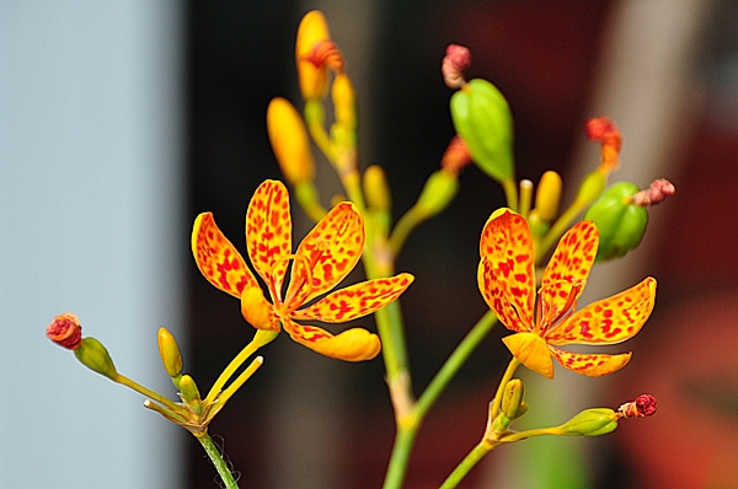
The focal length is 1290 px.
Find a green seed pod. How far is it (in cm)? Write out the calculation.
Location: (485, 127)
Endpoints: (470, 81), (503, 179)
Size in pixels = √((503 - 470)² + (179 - 81)²) = 103 px
Physical size ≈ 2.2 cm
Depth = focal length × physical size / size in pixels = 1290 × 2.2 / 103 = 27.6 cm
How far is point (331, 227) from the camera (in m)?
0.232
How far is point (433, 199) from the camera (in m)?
0.323
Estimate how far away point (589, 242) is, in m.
0.236
